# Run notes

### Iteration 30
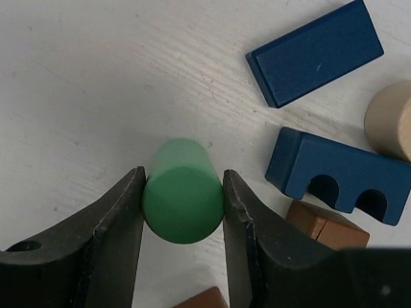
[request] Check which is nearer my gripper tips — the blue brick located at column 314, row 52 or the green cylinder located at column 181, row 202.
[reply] the green cylinder
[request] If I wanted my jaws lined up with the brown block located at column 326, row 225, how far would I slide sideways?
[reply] right 6.3 cm

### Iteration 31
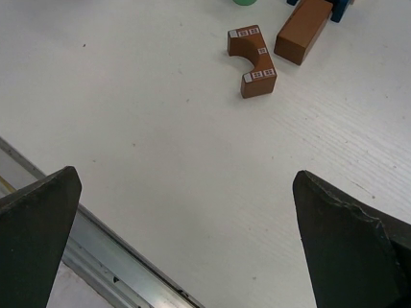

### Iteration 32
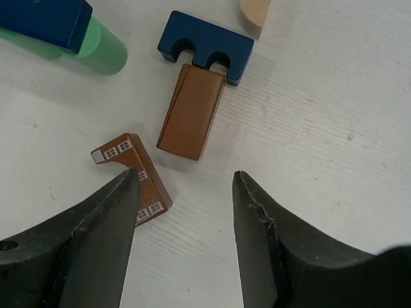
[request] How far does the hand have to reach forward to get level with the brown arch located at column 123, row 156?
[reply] 6.9 cm
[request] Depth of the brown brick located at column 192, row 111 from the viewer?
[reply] 25.0 cm

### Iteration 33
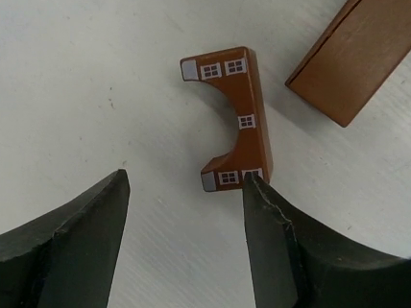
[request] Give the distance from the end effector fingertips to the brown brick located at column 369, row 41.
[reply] 8.8 cm
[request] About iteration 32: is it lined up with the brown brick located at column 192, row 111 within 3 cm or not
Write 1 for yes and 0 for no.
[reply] 0
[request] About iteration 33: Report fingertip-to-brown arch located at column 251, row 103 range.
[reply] 4.2 cm
